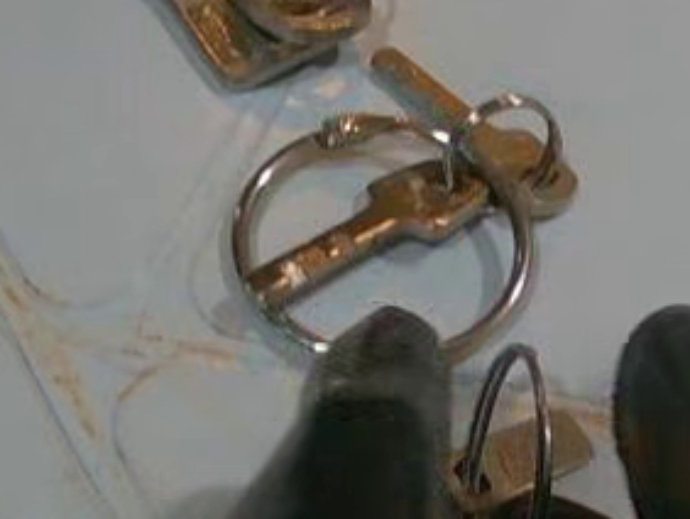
<question>What's the camera's distance to the surface at column 221, row 287?</question>
<answer>Around 13.1 cm.</answer>
<question>How far are the surface at column 50, row 6 and the surface at column 292, row 317 from each other?</question>
<answer>They're about 6.6 cm apart.</answer>
<question>Next: the surface at column 15, row 20 or the surface at column 77, row 495, which is closer to the camera?</question>
<answer>I'd say the surface at column 77, row 495.</answer>
<question>How much distance separates the camera from the surface at column 292, row 317?</question>
<answer>Close to 13.1 cm.</answer>
<question>Which of the surface at column 50, row 6 or the surface at column 541, row 419 is the shorter distance from the camera?</question>
<answer>Should be the surface at column 541, row 419.</answer>
